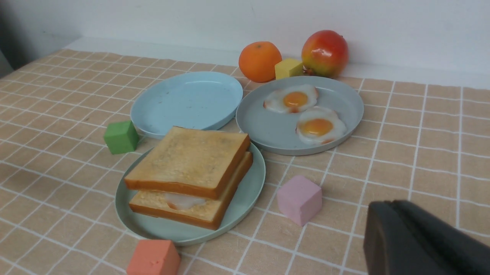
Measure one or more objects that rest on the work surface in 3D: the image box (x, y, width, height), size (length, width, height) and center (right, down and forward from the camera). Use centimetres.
- pink cube: [277, 175, 45, 51], [3.8, 3.7, 3.5], [6.0, 7.2, 37.7] cm

